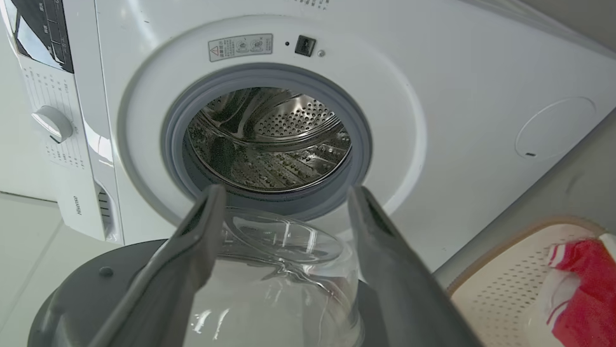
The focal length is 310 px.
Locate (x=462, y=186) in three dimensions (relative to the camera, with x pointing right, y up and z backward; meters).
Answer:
(0.265, -0.023, -0.563)

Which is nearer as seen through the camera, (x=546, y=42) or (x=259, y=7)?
(x=259, y=7)

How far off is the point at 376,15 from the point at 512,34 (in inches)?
6.56

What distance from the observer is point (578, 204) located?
52.6 centimetres

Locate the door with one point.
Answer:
[61, 314]

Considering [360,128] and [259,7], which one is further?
[360,128]

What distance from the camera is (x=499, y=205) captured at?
60.7cm

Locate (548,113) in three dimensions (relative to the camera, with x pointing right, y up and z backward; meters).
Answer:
(0.340, 0.086, -0.465)

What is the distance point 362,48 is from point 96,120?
1.266 ft

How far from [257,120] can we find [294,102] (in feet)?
0.40

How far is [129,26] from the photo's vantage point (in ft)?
1.13

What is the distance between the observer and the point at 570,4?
0.60 metres

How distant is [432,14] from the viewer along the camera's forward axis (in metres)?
0.36

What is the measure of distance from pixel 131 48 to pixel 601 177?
0.70m

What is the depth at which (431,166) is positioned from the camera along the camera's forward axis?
52.2 centimetres

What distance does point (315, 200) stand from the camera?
0.63 metres

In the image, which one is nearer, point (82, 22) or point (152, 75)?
point (82, 22)

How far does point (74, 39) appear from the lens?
0.35 metres
